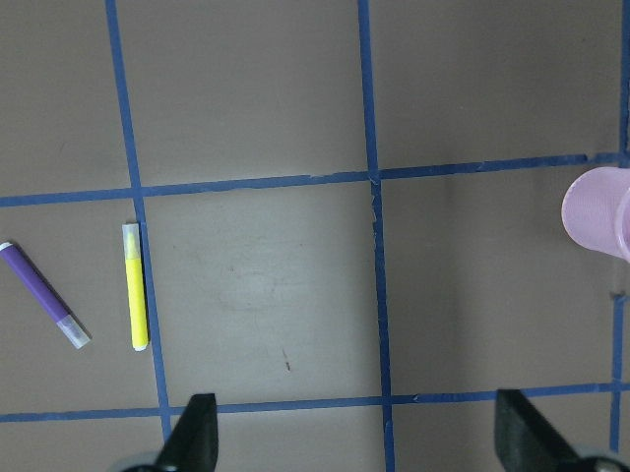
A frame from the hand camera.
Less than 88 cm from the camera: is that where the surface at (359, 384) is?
yes
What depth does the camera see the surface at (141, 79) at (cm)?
44.8 cm
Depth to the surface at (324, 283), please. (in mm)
472 mm
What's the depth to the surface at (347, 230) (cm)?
46.3 cm
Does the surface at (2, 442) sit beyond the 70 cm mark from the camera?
no
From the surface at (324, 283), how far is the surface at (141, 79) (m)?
0.273 m
